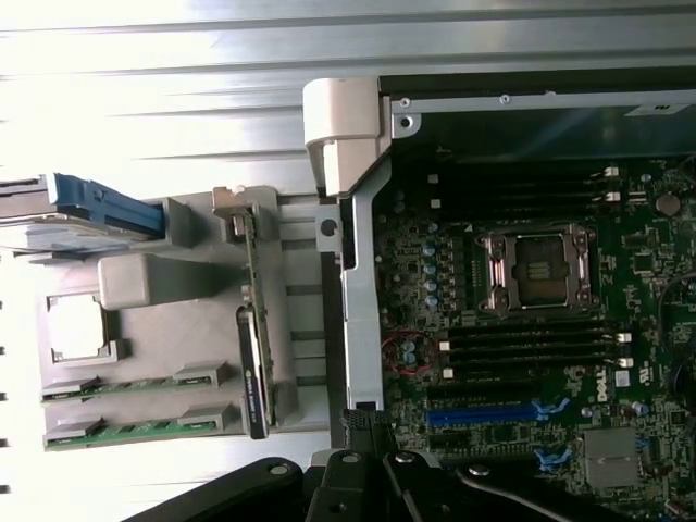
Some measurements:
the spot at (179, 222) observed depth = 13.6 inches
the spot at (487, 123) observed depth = 9.6 inches
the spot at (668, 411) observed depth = 14.1 inches
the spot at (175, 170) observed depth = 14.8 inches
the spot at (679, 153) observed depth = 13.9 inches
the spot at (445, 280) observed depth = 14.1 inches
